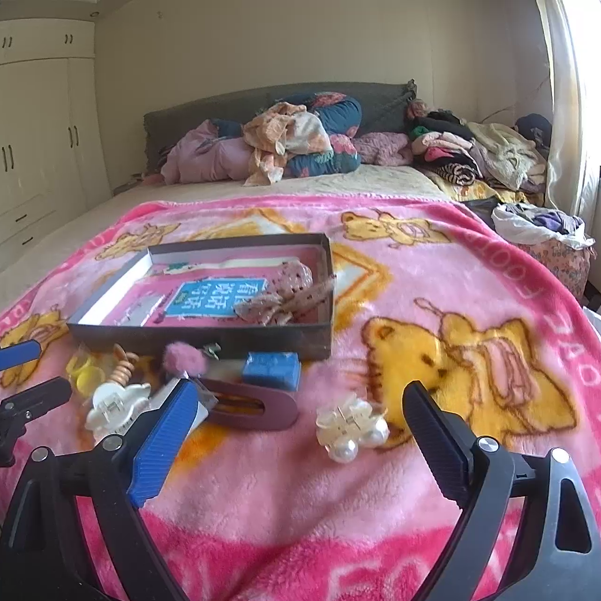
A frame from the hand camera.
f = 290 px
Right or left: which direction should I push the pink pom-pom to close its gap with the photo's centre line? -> right
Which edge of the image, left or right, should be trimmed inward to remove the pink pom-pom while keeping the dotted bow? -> left
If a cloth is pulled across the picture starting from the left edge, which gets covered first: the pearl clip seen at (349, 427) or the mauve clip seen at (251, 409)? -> the mauve clip
